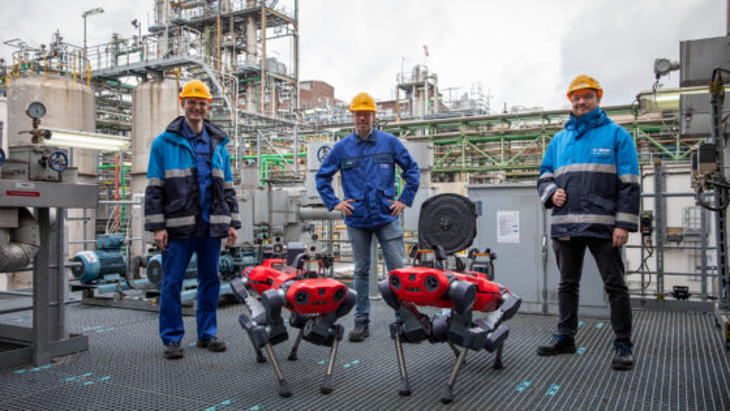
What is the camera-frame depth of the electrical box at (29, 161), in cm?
310.0
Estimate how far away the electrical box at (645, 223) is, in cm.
616.0
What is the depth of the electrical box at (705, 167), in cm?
320.3
